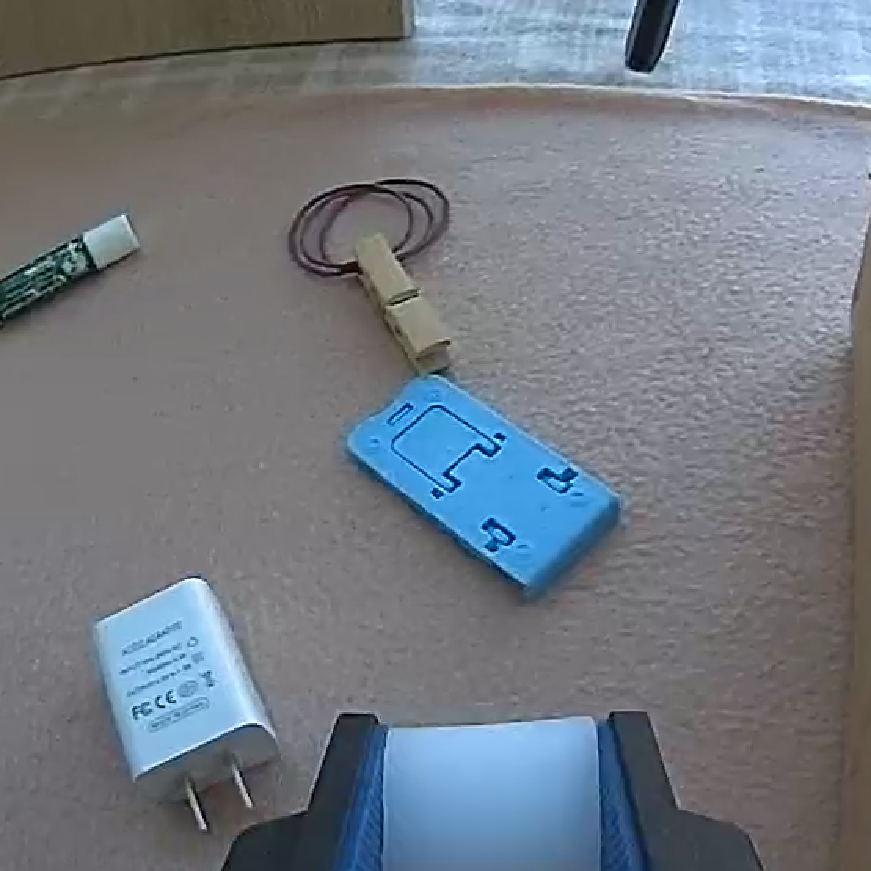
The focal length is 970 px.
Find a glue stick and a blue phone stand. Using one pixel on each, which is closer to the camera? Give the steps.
Glue stick: pixel (54, 272), depth ~ 33.7 cm
Blue phone stand: pixel (481, 481), depth ~ 26.6 cm
Depths: 26.6 < 33.7
Answer: blue phone stand
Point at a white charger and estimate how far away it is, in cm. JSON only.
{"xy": [182, 700], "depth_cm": 22.1}
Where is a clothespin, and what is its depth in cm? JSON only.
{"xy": [402, 303], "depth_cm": 30.1}
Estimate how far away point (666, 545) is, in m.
0.255
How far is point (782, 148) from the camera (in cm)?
34.1
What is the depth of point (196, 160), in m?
0.384
